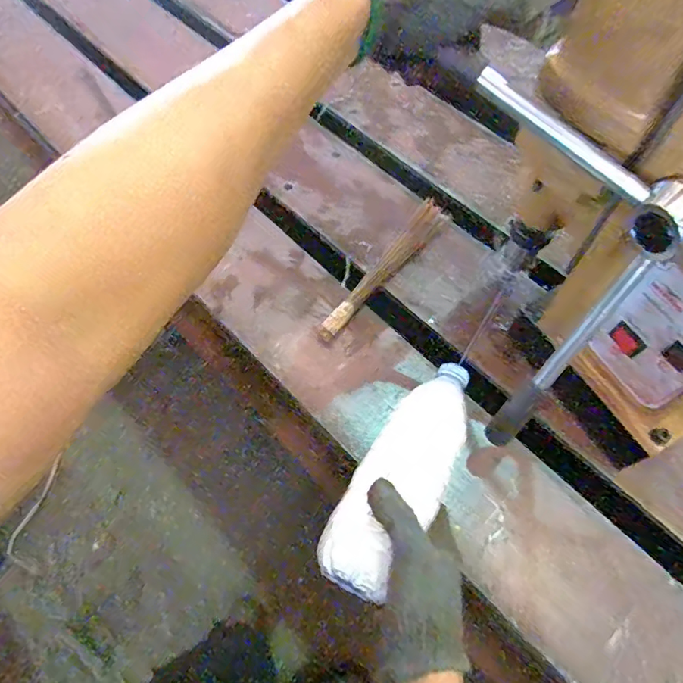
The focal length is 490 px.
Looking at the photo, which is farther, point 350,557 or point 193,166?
point 350,557

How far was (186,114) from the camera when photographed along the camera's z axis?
0.744ft

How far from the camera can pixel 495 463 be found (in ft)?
1.78

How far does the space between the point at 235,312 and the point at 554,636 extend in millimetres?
490

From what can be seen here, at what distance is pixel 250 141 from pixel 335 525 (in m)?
0.30

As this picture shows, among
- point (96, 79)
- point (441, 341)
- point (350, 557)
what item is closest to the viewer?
point (96, 79)

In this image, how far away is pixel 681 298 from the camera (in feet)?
1.27

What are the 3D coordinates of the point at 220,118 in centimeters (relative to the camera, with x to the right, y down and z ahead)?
(-5.9, -10.9, 24.1)

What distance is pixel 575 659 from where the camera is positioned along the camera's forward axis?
1.521 ft

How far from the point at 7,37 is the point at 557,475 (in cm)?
57.2

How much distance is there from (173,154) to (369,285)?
424 mm

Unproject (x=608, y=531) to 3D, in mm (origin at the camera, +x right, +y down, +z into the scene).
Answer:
(276, 196, 512)

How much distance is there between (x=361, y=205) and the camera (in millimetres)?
734

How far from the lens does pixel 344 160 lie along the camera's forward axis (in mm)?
746

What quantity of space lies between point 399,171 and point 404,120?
0.327 ft

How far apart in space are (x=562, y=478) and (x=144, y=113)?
20.21 inches

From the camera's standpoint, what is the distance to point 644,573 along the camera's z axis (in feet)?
1.61

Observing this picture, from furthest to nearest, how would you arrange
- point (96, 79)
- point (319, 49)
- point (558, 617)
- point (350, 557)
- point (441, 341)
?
point (441, 341), point (558, 617), point (350, 557), point (96, 79), point (319, 49)

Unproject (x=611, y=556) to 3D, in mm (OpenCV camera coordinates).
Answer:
(273, 218, 500)

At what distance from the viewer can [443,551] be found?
0.41 meters

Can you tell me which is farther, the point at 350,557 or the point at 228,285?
the point at 228,285

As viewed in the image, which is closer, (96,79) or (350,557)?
(96,79)

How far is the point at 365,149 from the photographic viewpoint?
75.6 cm
